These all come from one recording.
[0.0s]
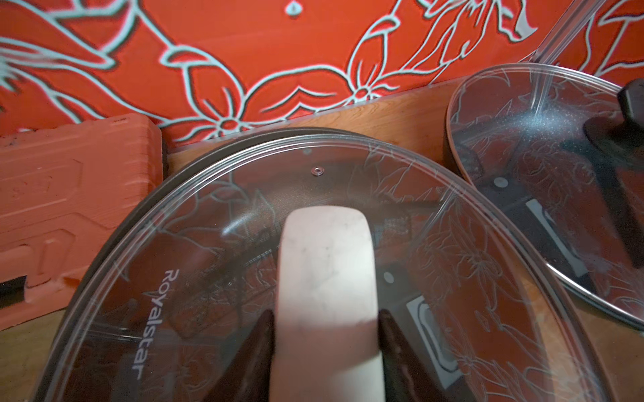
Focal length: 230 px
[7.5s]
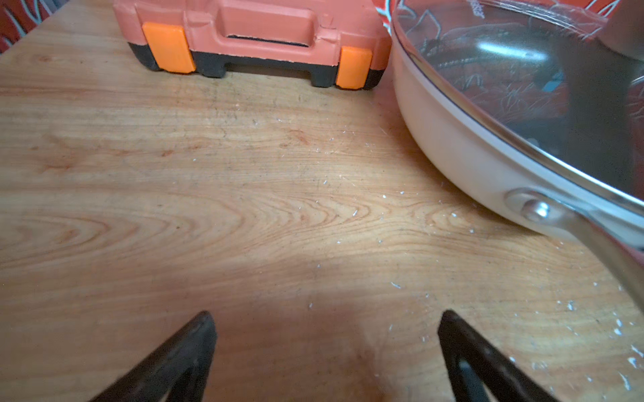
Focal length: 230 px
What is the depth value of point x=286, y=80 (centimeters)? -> 26.5
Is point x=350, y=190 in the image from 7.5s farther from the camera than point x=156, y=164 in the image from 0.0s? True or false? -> False.
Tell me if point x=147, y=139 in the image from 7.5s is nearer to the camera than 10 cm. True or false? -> False.
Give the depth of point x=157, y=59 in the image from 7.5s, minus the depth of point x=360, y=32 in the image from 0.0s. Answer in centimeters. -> -10.4
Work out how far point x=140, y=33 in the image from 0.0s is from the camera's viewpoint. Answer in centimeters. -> 23.4
